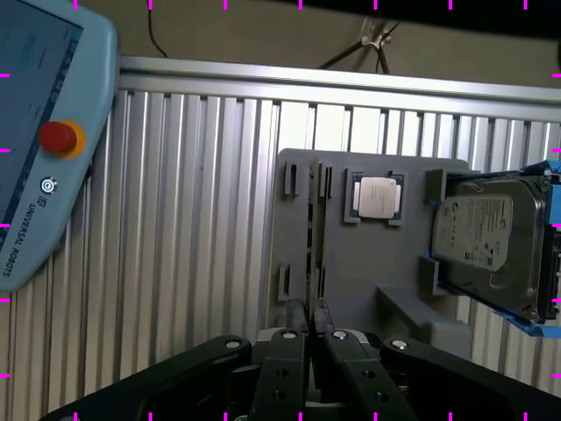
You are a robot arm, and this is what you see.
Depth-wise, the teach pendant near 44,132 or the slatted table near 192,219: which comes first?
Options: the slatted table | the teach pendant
the teach pendant
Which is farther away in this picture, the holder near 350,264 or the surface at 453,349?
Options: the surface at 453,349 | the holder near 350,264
the holder near 350,264
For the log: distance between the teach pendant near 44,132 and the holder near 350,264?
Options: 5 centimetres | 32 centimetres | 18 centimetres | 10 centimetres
32 centimetres
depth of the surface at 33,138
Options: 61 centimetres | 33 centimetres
33 centimetres
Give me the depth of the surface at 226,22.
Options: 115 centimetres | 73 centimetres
115 centimetres
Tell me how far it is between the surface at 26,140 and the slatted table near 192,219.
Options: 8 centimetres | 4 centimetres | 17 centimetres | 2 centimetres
17 centimetres
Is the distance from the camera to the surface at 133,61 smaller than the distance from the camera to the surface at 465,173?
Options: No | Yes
No
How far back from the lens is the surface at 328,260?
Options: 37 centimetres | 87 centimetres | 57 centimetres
37 centimetres
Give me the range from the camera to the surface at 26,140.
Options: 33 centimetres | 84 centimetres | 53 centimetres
33 centimetres
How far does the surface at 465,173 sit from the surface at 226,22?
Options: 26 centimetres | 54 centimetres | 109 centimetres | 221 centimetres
109 centimetres
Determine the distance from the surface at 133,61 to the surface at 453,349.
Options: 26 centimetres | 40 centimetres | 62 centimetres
40 centimetres
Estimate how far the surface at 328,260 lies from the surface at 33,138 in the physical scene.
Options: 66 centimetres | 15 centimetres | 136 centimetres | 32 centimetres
32 centimetres
